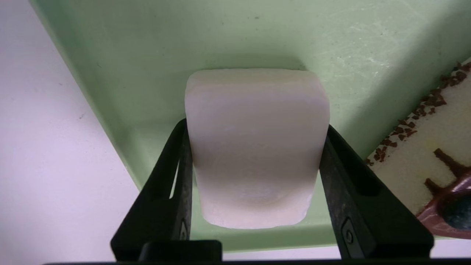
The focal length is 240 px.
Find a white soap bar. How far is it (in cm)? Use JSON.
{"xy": [257, 109], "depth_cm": 10.1}
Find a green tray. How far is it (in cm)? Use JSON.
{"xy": [378, 46], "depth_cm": 10.3}
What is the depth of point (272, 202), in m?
0.126
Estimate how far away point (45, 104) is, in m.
0.129
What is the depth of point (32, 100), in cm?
12.7
